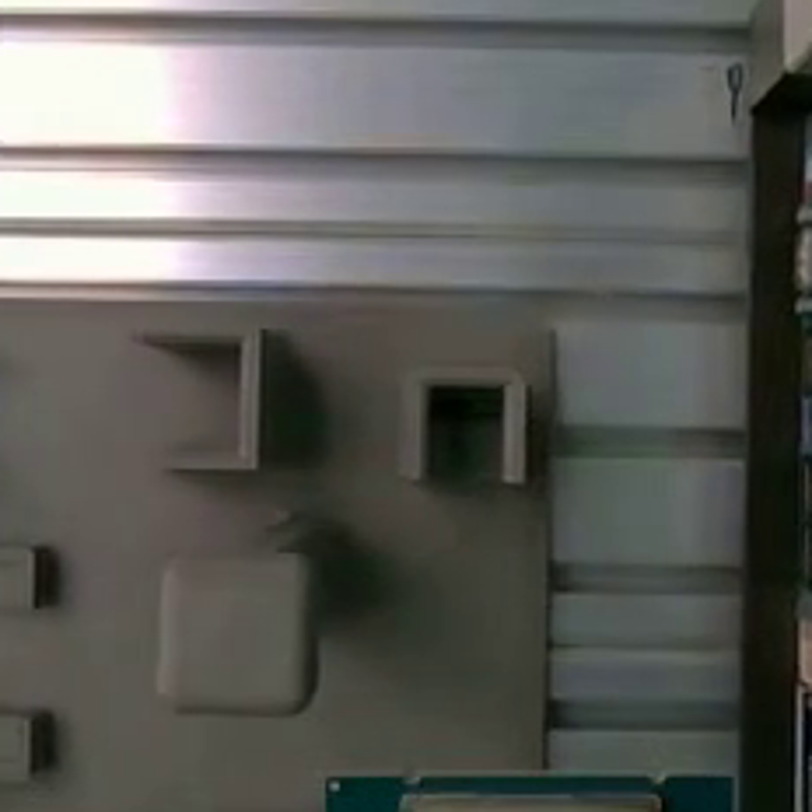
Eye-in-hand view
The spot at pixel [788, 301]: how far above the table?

0.019 m

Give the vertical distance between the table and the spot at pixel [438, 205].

0.000 m

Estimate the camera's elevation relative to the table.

0.406 m

